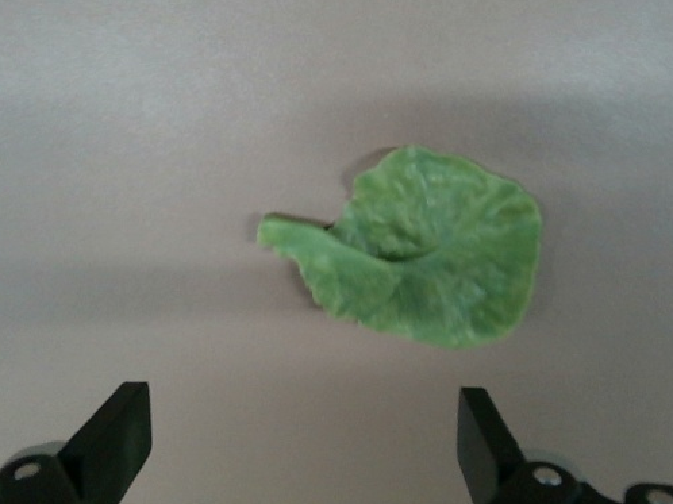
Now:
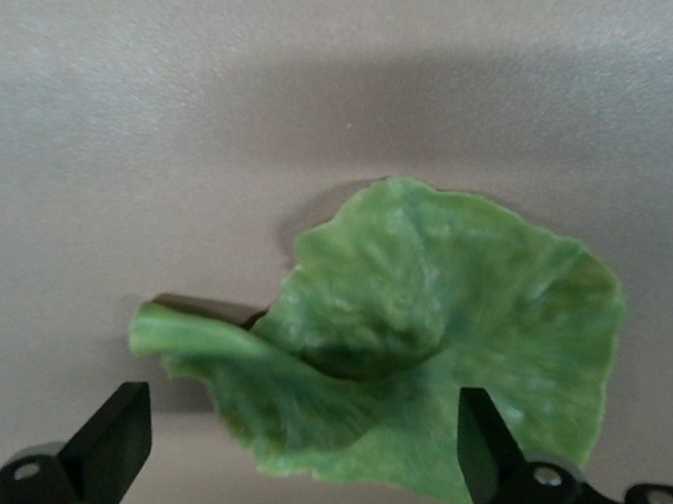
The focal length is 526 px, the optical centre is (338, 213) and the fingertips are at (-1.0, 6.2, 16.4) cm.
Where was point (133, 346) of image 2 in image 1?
[258, 239]
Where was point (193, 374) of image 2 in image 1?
[292, 257]
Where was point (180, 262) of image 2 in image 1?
[285, 193]
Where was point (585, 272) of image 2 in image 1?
[519, 201]
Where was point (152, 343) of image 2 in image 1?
[269, 238]
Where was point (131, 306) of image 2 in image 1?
[257, 218]
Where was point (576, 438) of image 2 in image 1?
[516, 305]
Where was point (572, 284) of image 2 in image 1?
[511, 209]
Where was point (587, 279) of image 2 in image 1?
[519, 205]
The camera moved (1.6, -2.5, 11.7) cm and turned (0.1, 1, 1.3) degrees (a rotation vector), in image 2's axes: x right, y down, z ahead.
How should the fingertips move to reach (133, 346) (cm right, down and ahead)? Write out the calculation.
Match in image 1: (258, 239)
Lens distortion: small
Without the rotation = (258, 239) rotated by (-0.1, -1, -1.3) degrees = (249, 242)
Disparity in x = 249 − 133 = 116 px
Pixels from centre = 249 − 338 = -89 px
Depth = (focal length × move right − pixels from centre × move ahead) ÷ disparity = (526 × 1.6 − (-89) × 11.7) ÷ 116 = (841.6 − (-1041.3)) ÷ 116 = 1882.9 ÷ 116 = 16.2 cm
Right of the camera = (x − centre x) × depth ÷ focal length = (133 − 338) × 16.2 ÷ 526 = -6.3 cm
Down from the camera = (y − centre y) × depth ÷ focal length = (346 − 213) × 16.2 ÷ 526 = 4.1 cm
Offset = (right, down, depth) − fingertips = (-6.3, 4.1, 16.2) − (-1.0, 6.2, 16.4) = (-5.3, -2.1, -0.2) cm
Would closing now pinch that exact spot? no
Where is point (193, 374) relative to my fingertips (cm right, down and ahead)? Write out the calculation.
Match in image 1: (292, 257)
Lens distortion: small
Without the rotation = (292, 257) rotated by (-0.1, -1, -1.3) degrees = (284, 259)
Disparity in y = 259 − 374 = -115 px
Pixels from centre = 259 − 213 = 46 px
Depth = (focal length × move down − pixels from centre × move ahead) ÷ disparity = (526 × (-2.5) − 46 × 11.7) ÷ (-115) = (-1315 − 538.2) ÷ (-115) = -1853.2 ÷ (-115) = 16.1 cm
Right of the camera = (x − centre x) × depth ÷ focal length = (193 − 338) × 16.1 ÷ 526 = -4.4 cm
Down from the camera = (y − centre y) × depth ÷ focal length = (374 − 213) × 16.1 ÷ 526 = 4.9 cm
Offset = (right, down, depth) − fingertips = (-4.4, 4.9, 16.1) − (-1.0, 6.2, 16.4) = (-3.4, -1.3, -0.3) cm
Would closing now pinch that exact spot? maybe
